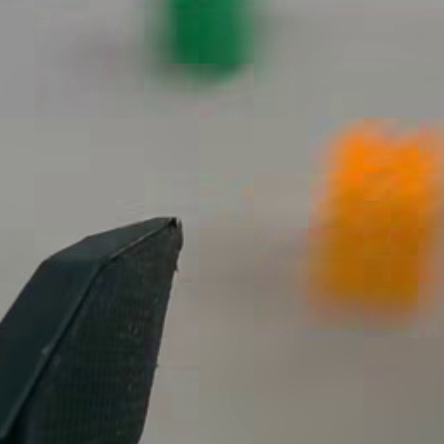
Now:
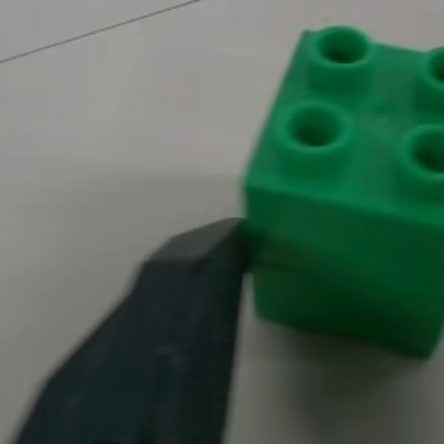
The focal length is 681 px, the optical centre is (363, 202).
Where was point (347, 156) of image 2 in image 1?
out of view
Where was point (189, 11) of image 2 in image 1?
out of view
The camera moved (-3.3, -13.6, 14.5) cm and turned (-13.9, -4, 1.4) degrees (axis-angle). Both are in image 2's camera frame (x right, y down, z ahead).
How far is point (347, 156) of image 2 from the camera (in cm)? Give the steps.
Match in image 1: out of view, so can't triangulate
Depth ≈ 8.7 cm
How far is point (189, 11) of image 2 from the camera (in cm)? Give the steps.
Match in image 1: out of view, so can't triangulate
Depth ≈ 15.3 cm
